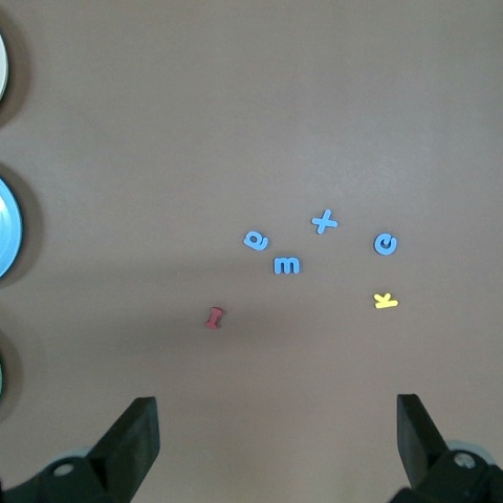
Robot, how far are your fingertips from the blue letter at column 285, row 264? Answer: 43.7 cm
